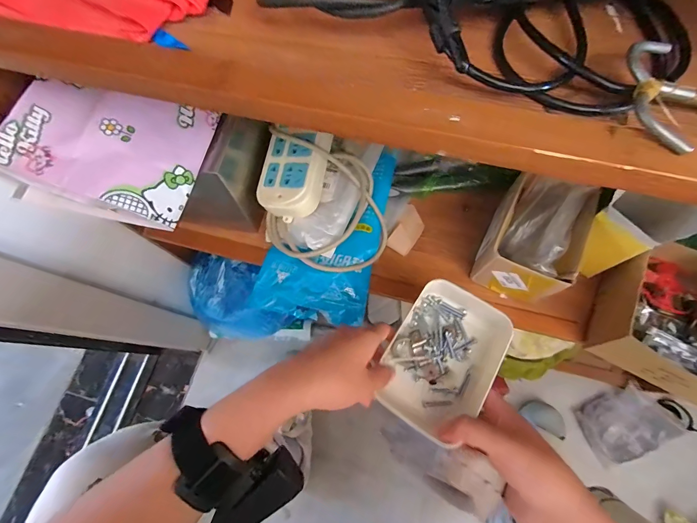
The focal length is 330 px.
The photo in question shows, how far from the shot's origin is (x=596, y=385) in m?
0.66

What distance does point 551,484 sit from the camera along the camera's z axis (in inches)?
9.40

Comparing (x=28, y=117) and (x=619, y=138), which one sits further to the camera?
(x=28, y=117)

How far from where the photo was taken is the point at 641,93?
0.13 metres

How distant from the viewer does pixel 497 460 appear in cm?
25.6

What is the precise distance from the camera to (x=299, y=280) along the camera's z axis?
426 millimetres

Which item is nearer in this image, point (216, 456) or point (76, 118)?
point (216, 456)

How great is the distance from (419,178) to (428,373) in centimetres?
26.8

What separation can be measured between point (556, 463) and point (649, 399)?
23.53 inches

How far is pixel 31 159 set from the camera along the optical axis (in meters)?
0.26

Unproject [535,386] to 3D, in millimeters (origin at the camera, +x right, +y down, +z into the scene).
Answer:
(382, 257, 672)

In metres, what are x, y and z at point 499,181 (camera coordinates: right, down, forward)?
(0.204, -0.108, 0.443)

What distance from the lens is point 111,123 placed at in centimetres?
28.2

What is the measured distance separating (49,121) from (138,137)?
65 millimetres

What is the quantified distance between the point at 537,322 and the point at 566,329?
1.27 inches

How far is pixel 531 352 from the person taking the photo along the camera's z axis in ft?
1.87

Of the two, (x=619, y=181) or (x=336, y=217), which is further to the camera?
(x=336, y=217)

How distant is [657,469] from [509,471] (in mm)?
627

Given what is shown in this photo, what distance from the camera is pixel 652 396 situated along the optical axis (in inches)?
25.04

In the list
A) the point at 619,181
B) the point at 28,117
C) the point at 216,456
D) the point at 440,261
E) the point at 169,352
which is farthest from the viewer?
the point at 169,352

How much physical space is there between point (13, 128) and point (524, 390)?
2.775 feet

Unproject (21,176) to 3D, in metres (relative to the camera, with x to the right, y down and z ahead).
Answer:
(-0.264, -0.069, 0.265)

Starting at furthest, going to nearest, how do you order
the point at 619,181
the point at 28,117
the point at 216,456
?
the point at 28,117 > the point at 216,456 > the point at 619,181
